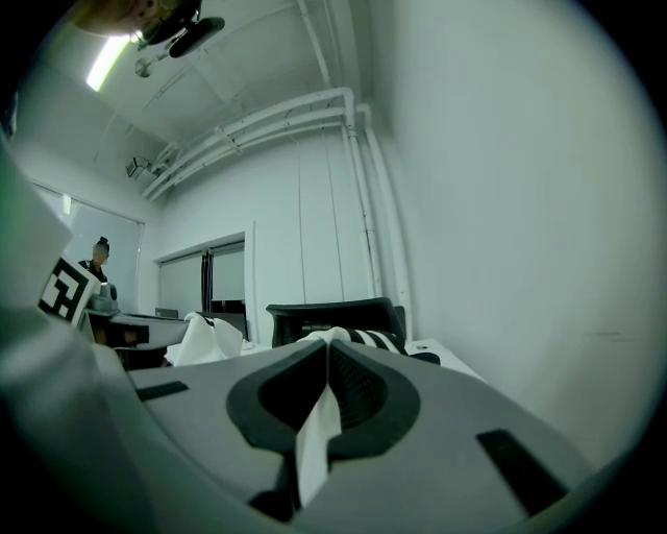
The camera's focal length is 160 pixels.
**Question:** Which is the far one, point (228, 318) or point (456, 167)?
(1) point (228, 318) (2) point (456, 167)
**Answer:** 1

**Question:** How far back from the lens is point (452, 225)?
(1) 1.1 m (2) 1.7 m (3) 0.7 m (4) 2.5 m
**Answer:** 3

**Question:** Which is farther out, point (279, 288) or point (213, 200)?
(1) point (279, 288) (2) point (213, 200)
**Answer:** 2

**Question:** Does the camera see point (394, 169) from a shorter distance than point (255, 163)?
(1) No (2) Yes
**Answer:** 2

